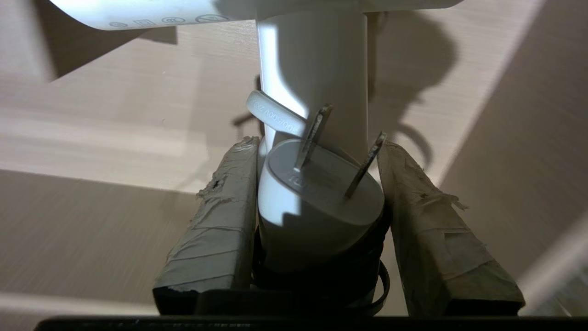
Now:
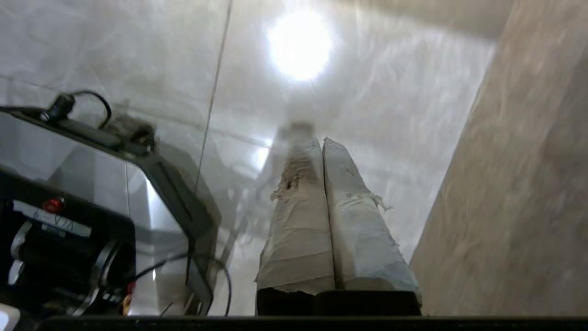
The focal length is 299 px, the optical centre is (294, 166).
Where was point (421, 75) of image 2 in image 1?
hidden
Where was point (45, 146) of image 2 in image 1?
out of view
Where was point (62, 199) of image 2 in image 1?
out of view
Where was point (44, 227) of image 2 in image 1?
out of view
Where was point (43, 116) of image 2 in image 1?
out of view
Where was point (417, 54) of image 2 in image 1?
out of view
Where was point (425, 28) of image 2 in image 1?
out of view
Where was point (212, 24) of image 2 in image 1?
out of view
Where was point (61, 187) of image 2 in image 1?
out of view
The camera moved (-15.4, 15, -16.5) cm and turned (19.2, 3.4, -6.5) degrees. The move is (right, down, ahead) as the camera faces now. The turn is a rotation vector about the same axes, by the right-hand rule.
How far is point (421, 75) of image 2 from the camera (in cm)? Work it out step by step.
Match in image 1: hidden, so can't triangulate
Depth ~ 63.8 cm
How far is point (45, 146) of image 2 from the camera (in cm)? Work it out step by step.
Match in image 1: out of view, so can't triangulate
Depth ~ 44.1 cm
